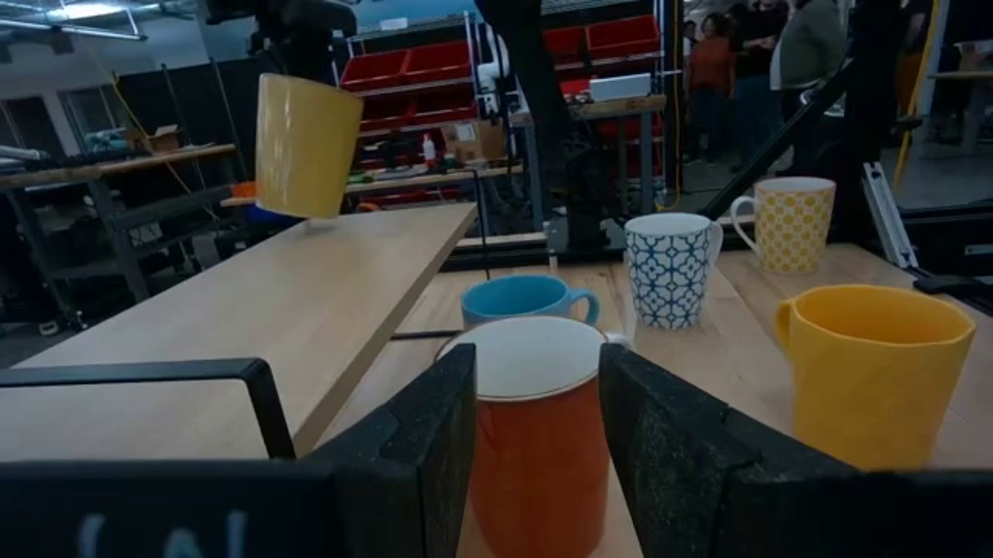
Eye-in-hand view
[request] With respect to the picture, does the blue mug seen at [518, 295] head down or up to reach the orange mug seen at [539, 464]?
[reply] Down
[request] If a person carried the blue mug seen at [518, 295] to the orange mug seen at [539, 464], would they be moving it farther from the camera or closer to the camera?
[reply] Closer
